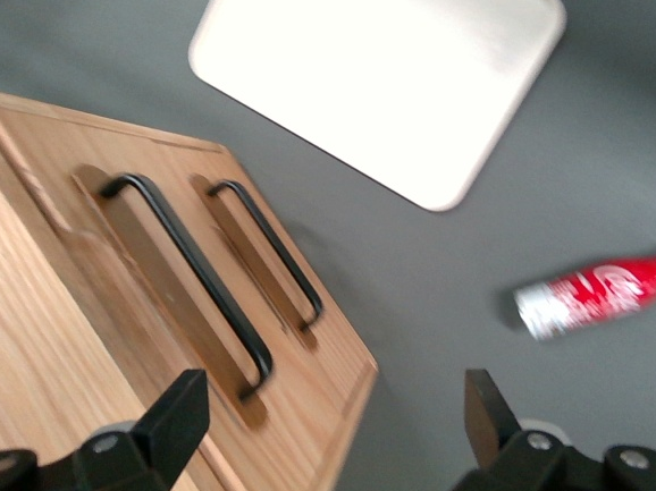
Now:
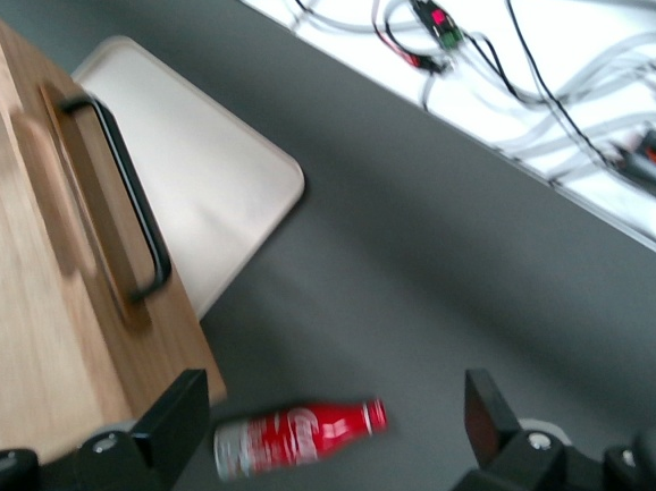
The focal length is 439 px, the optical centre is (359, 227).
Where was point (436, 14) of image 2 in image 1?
out of view
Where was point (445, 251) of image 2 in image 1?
out of view
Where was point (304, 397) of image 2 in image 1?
[595, 256]
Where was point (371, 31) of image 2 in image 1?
out of view
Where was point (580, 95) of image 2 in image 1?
out of view
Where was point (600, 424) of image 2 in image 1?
out of view
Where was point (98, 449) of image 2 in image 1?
on the gripper
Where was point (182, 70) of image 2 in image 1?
out of view
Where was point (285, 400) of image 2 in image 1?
[573, 262]
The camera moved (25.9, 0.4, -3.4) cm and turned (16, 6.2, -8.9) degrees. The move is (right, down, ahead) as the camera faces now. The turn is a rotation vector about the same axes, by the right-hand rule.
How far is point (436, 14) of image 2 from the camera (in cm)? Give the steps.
Match in image 1: out of view, so can't triangulate
Estimated depth ≈ 61.1 cm
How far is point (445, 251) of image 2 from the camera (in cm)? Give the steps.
Match in image 1: out of view, so can't triangulate
Estimated depth ≈ 54.1 cm
